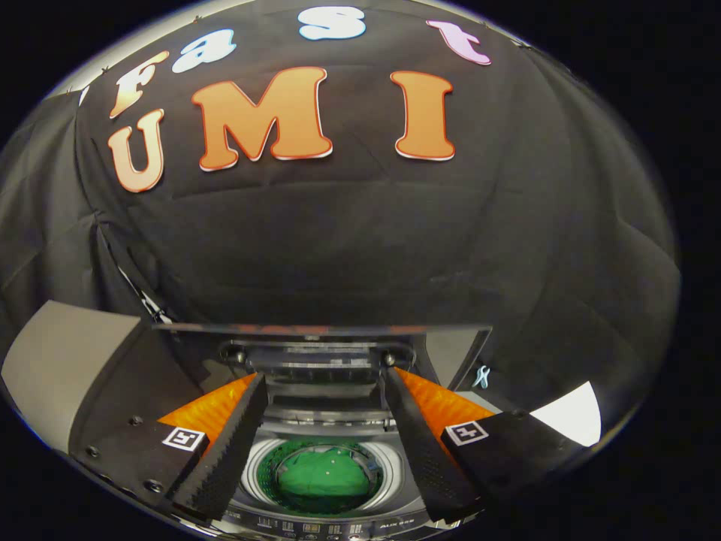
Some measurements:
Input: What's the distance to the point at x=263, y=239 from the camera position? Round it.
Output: Approximately 28 inches.
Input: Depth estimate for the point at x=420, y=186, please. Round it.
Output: Approximately 24 inches.
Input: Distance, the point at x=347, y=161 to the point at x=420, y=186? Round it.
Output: Approximately 8 inches.
